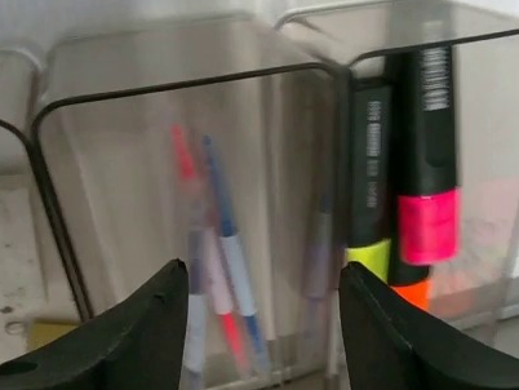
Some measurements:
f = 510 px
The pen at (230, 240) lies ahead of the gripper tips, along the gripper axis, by 5.4 cm.
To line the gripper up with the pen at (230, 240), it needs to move 1.5 cm left.
